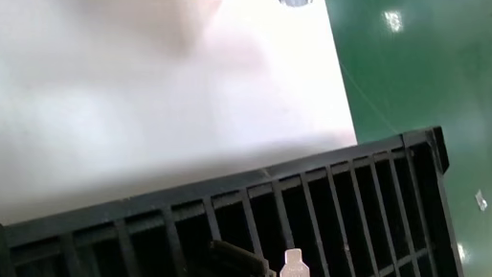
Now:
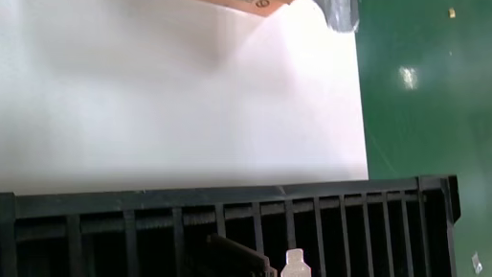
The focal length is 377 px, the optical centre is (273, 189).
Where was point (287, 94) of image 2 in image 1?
[262, 68]
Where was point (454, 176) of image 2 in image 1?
[438, 127]
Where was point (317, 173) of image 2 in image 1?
[303, 144]
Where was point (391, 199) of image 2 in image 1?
[379, 160]
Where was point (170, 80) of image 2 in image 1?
[141, 76]
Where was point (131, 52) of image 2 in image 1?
[95, 53]
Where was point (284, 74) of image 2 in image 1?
[256, 48]
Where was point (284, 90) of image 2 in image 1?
[258, 65]
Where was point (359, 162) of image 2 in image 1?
[345, 124]
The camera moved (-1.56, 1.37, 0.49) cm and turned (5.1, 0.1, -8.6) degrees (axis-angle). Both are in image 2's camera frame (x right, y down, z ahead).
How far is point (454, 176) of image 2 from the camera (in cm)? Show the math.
Same point in image 1: (438, 127)
Lens distortion: small
With the camera's turn undone = (438, 127) rotated by (-5.1, -0.1, 8.6) degrees = (441, 186)
Parallax in x = 441 − 454 = -13 px
Pixels from centre = 441 − 273 = 168 px
Depth = (focal length × move right − pixels from centre × move ahead) / parallax = (377 × (-1.56) − 168 × 0.49) / (-13) = (-588.12 − 82.32) / (-13) = -670.44 / (-13) = 51.6 cm
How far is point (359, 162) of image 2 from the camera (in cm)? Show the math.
Same point in image 1: (345, 124)
Lens distortion: small
With the camera's turn undone = (345, 124) rotated by (-5.1, -0.1, 8.6) degrees = (350, 169)
Parallax in x = 350 − 359 = -9 px, too small to triangulate
Depth by eye ≈ 64.0 cm
